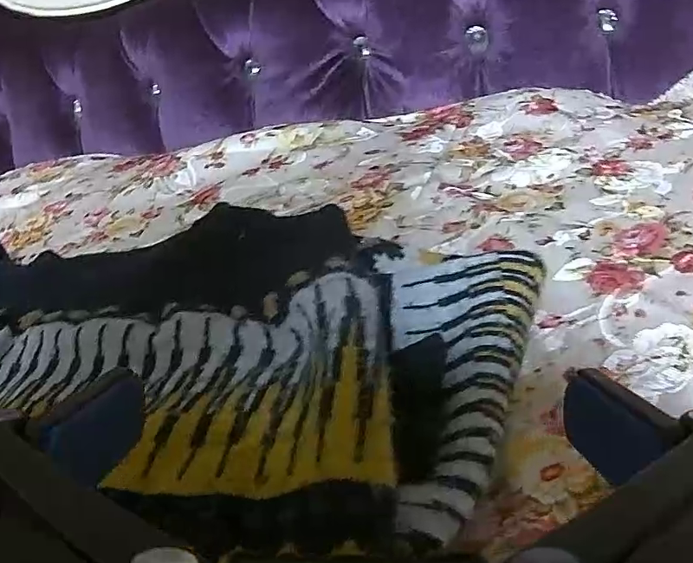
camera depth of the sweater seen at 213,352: 0.208 metres
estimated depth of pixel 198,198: 0.386 metres
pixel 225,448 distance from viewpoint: 0.171 metres
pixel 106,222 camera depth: 0.391 metres
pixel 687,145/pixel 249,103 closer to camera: Pixel 687,145
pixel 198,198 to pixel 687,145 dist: 0.282 metres
